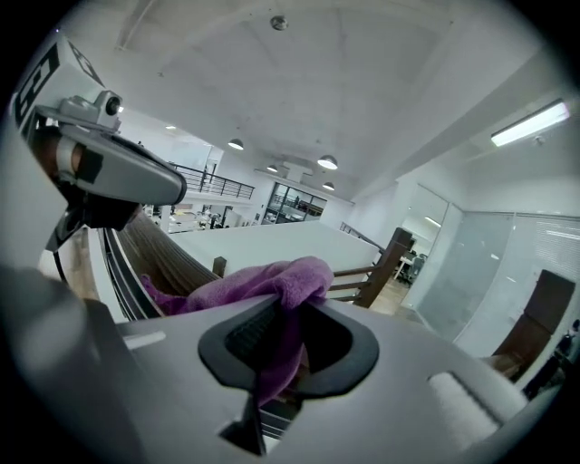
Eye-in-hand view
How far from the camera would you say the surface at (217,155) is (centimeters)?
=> It's roughly 521.4 centimeters from the lens.
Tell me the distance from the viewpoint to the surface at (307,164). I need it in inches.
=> 237.4 inches.
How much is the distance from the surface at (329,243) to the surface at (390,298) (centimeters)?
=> About 226.4 centimeters apart.
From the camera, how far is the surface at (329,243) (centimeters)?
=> 146.3 centimeters or so.
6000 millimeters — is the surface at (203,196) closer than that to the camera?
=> yep
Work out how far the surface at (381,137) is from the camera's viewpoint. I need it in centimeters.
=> It's about 258.4 centimeters away.
